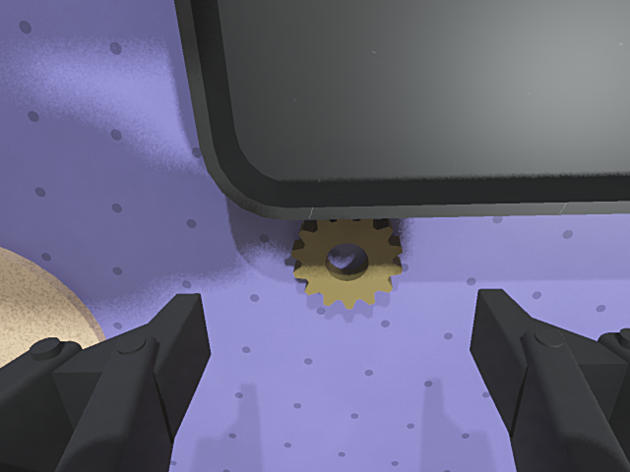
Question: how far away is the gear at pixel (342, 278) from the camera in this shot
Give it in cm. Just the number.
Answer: 14.0

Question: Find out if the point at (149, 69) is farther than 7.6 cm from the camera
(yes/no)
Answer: yes

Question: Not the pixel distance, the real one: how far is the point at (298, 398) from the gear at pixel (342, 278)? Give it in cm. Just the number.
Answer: 6.6

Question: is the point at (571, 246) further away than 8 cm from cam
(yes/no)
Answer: yes

